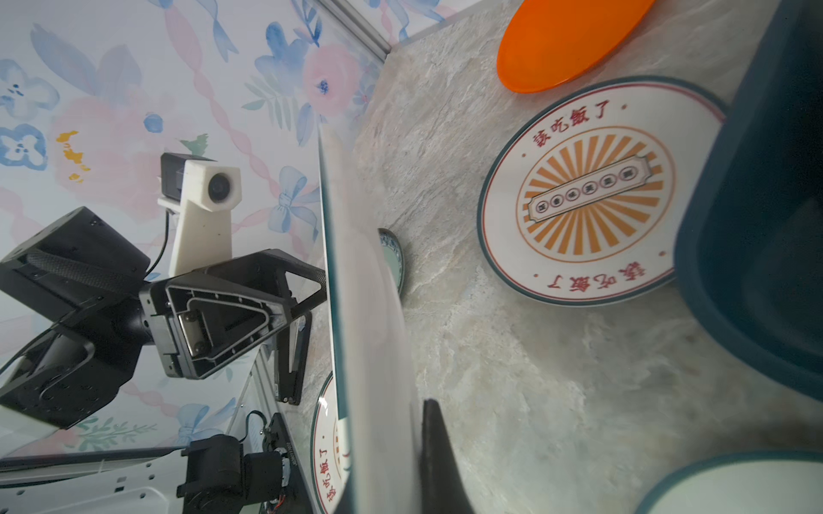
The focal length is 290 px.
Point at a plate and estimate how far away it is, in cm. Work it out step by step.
Pixel: (590, 184)
Edge pixels: (554, 303), (628, 78)
Size in the image = √((628 - 554)² + (303 - 78)²) = 237 px
Real size ≈ 18.3 cm
Depth = focal length · real size / size in the image = 290 · 18.3 / 237 = 22.4 cm
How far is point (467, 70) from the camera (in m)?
0.419
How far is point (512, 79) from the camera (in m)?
0.332
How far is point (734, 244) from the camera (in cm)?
14.6
